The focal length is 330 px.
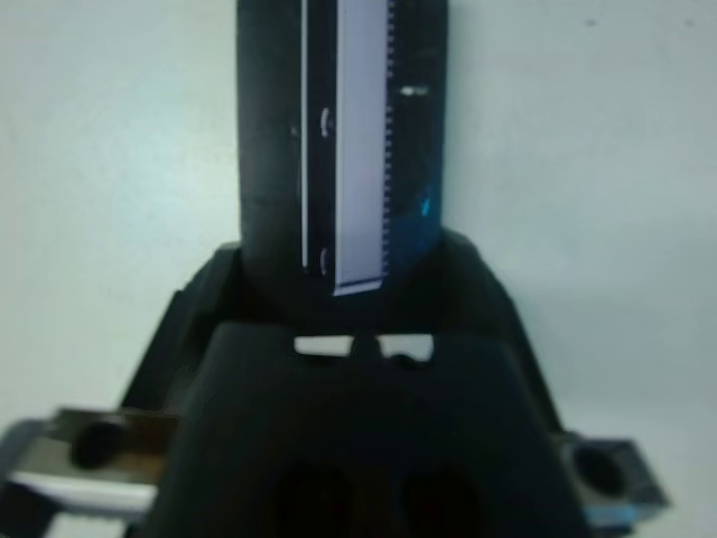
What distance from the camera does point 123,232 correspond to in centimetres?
10.9

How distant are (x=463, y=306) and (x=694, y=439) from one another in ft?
0.36

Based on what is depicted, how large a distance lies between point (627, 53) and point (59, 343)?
20.8 centimetres

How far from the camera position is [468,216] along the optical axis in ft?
0.34

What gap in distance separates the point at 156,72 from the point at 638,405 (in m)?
0.19

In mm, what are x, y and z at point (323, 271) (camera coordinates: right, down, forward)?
(-4, 0, 92)

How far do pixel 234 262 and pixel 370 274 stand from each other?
38 millimetres

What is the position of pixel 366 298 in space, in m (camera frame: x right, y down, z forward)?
(0.008, 0.008, 0.093)

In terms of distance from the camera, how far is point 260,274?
94 mm

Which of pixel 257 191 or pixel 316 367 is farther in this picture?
pixel 257 191

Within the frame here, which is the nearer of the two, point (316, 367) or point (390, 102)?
point (316, 367)

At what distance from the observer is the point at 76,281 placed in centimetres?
11.1

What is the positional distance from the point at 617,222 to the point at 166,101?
0.483ft

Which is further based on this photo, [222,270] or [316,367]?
[222,270]

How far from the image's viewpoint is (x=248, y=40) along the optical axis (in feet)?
0.28

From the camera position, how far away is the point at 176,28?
10.2 cm

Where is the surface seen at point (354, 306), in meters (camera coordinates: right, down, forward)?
(0.004, 0.010, 0.093)

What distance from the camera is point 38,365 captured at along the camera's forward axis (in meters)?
0.12

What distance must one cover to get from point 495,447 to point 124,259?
0.12 m

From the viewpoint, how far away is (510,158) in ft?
0.34

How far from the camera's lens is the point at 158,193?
0.11 metres
